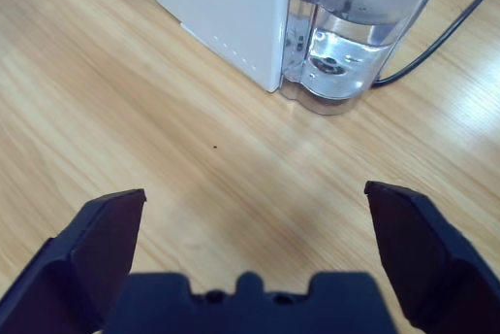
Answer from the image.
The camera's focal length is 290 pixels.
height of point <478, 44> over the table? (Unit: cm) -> 0.0 cm
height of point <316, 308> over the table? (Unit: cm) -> 18.5 cm
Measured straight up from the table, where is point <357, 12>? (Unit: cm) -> 10.7 cm
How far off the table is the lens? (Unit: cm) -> 23.9 cm
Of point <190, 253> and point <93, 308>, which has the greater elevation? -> point <93, 308>
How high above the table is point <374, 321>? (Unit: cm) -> 18.7 cm
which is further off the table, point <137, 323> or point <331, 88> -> point <137, 323>
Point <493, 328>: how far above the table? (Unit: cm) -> 17.0 cm
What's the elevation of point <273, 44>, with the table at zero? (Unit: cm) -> 6.0 cm
